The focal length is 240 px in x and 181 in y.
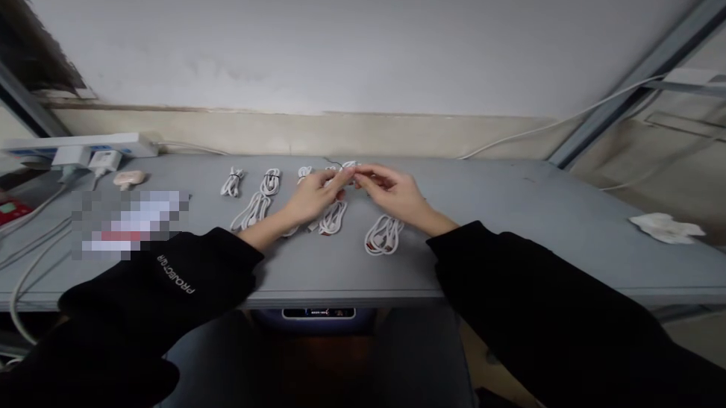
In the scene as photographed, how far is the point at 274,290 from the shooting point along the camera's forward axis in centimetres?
25.8

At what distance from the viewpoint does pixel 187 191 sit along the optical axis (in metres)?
0.36

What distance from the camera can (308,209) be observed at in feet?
0.89

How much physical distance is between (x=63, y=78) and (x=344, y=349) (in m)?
0.88

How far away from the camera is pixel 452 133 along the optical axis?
0.55m

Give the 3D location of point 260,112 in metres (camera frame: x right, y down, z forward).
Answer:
(-0.209, -0.247, 0.432)

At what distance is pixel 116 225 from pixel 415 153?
59.1cm

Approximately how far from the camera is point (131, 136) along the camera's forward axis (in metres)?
0.38

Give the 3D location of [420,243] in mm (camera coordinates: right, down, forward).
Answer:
(75, 69, 344)

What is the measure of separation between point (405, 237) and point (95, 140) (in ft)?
1.99

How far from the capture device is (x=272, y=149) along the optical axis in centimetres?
51.1

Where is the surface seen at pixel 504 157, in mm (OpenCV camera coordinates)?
(341, -156, 631)

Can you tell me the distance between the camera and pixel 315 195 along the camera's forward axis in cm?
27.8

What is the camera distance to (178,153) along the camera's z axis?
0.47 metres

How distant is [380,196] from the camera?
0.29 m

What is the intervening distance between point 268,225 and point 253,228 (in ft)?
0.06
